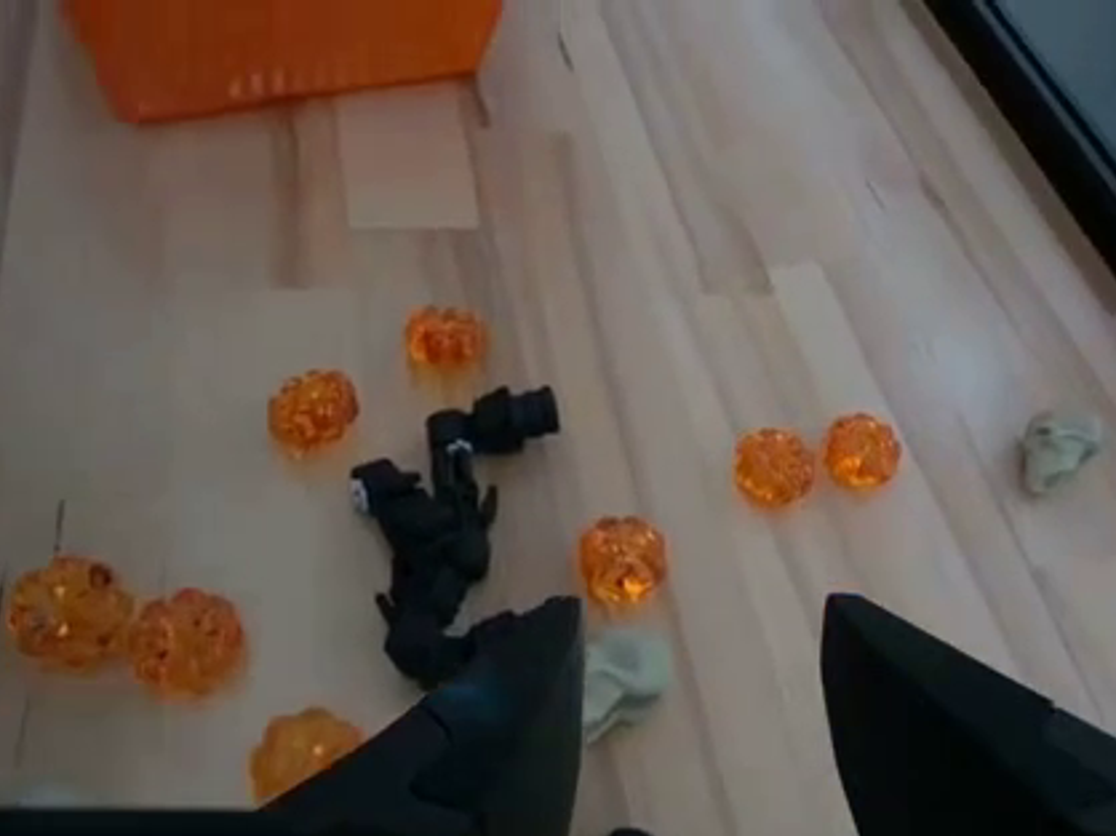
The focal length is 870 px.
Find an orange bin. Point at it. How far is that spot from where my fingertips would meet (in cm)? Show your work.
Where the fingertips would meet: pixel (703, 634), depth: about 10.9 cm
Orange bin: pixel (196, 57), depth: about 26.2 cm
Ahead = object depth - fingertip depth = 26.2 - 10.9 = 15.3 cm
Right of the fingertips: about -13.9 cm
Down from the fingertips: about -14.9 cm
Straight-line distance = sqrt(ahead^2 + right^2 + down^2) = sqrt(15.3^2 + (-13.9)^2 + (-14.9)^2) = 25.5 cm
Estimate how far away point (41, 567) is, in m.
0.194
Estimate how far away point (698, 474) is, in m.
0.249
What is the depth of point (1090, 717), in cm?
23.5
